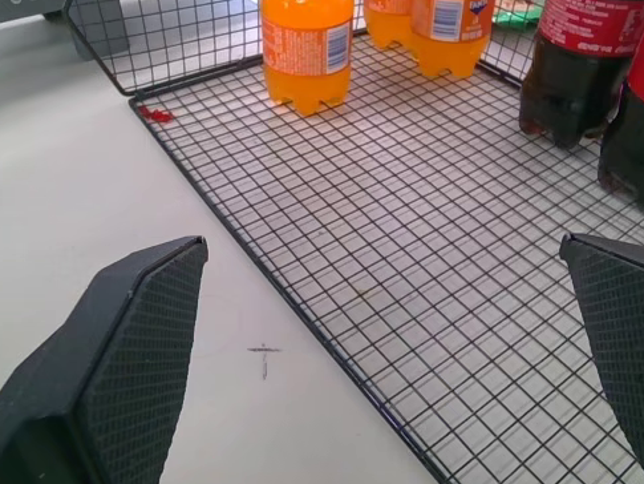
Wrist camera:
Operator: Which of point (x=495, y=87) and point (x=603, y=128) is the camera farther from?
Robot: Point (x=495, y=87).
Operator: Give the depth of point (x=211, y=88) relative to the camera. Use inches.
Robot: 15.8 inches.
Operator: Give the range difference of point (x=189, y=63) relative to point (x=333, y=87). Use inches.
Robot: 2.4 inches.
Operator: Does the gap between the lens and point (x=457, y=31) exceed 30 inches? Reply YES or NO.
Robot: NO.
